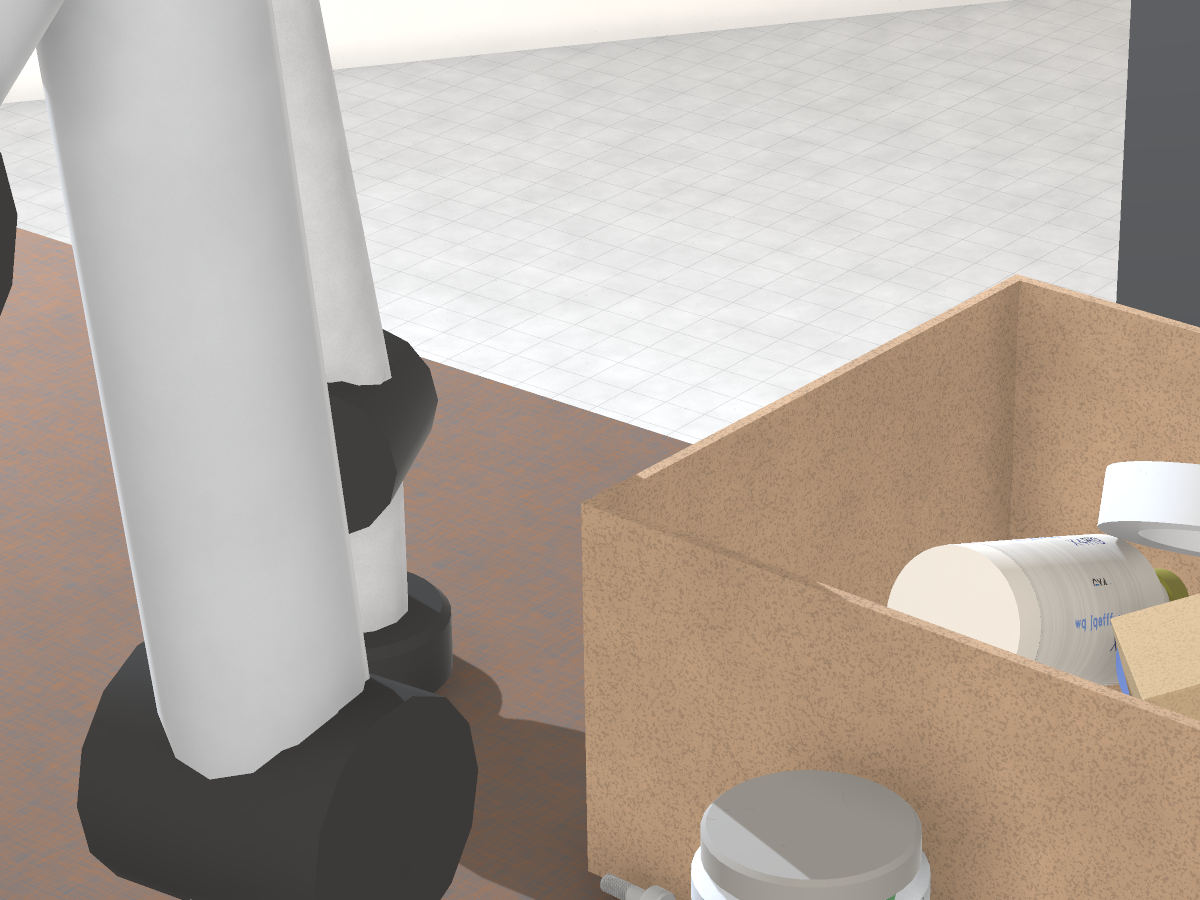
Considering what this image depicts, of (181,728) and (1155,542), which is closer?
(181,728)

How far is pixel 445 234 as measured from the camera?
388.4 centimetres

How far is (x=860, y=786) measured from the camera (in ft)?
4.478

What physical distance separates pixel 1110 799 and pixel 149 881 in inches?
13.83

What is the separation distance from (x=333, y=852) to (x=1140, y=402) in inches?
19.74

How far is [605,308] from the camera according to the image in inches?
145.56

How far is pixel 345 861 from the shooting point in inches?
50.80

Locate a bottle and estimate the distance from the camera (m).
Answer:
[1037,596], 1.419 m

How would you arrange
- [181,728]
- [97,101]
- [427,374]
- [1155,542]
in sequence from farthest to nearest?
[427,374], [1155,542], [181,728], [97,101]

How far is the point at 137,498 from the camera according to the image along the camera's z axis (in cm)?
124.6

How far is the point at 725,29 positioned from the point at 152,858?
323.5 centimetres

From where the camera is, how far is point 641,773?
58.08 inches

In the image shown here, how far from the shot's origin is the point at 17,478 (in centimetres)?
186.5

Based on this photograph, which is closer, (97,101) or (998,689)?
(97,101)

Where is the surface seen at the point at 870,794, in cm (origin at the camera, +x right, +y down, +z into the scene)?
(10.1, 12.8, 136.0)

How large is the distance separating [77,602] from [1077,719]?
1.972ft

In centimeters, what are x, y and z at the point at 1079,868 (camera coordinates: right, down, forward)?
(17.5, 15.3, 133.5)

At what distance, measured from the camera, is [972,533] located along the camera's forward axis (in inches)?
65.79
